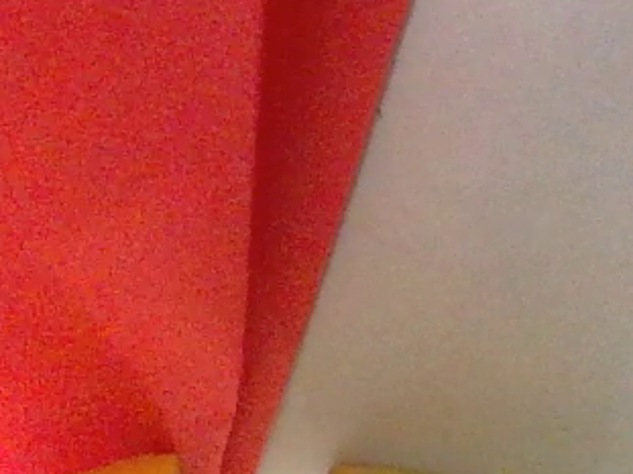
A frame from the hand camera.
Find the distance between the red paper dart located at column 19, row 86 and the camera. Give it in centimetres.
8.2 cm
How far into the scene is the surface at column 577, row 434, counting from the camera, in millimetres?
77 mm
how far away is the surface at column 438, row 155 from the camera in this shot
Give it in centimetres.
6.9 cm
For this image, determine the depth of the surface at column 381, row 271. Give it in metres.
0.076 m
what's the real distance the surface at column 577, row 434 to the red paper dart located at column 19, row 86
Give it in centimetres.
6.5 cm
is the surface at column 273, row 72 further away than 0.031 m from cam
Yes
